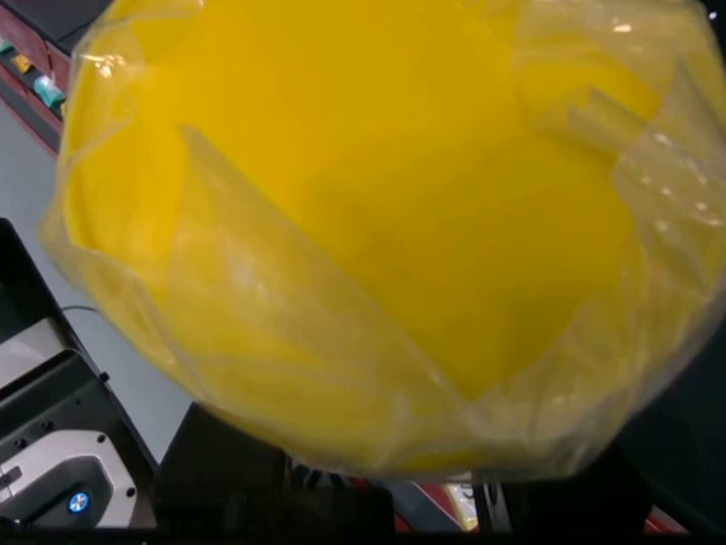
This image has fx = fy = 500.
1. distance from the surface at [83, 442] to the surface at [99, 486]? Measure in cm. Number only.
4.1
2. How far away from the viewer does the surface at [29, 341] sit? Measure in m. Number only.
0.476
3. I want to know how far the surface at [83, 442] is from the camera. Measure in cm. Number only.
43.0
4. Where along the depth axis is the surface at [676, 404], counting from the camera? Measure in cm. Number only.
24.9
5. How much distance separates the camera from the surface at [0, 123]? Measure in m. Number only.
1.931
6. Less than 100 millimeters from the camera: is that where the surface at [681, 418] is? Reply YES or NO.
NO.
